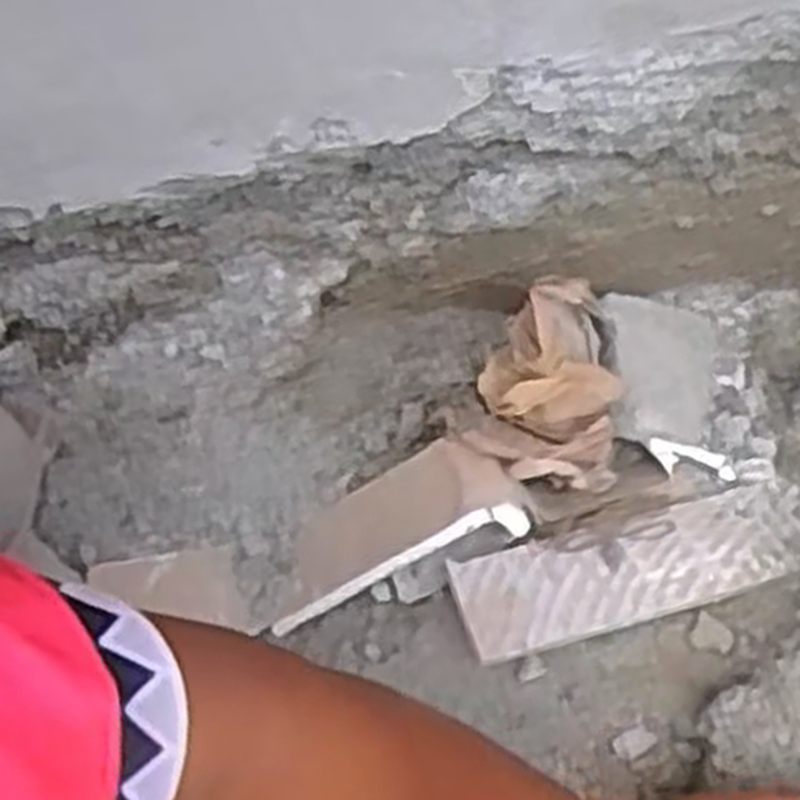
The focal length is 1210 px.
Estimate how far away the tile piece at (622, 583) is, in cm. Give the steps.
Edges: (461, 618), (795, 527)
Real size: about 18.2 cm
Size in the image = sqrt((795 - 461)^2 + (618 - 527)^2) = 346 px
Distance from the camera = focal length * real size / size in the image = 1210 * 18.2 / 346 = 63.6 cm
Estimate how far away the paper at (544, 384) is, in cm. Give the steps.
Edges: (552, 280), (552, 486)
Real size: about 10.7 cm
Size in the image = 486 - 280 = 206 px
Distance from the camera = focal length * real size / size in the image = 1210 * 10.7 / 206 = 62.8 cm
